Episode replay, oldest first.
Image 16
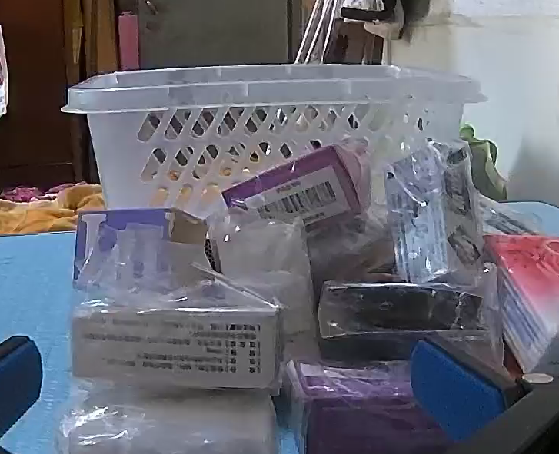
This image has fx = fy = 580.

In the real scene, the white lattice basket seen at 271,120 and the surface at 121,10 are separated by 264.2 cm, point to point.
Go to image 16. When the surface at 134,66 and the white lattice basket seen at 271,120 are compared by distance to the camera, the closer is the white lattice basket seen at 271,120.
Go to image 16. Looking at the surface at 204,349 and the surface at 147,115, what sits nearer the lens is the surface at 204,349.
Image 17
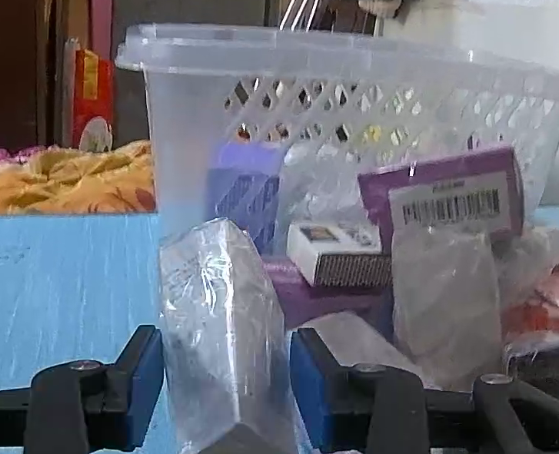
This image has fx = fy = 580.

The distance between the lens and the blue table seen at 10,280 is 29.1 cm.
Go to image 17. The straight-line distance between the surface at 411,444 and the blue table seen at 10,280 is 27.0 cm.
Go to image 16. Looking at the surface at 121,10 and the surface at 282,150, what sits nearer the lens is the surface at 282,150.
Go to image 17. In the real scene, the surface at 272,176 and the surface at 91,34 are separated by 256.2 cm, point to point.
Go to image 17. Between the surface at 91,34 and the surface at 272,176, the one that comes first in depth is the surface at 272,176.
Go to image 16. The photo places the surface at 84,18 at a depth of 250.4 cm.
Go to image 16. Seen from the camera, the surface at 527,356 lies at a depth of 22.2 cm.
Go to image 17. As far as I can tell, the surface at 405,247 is 19.1 cm from the camera.
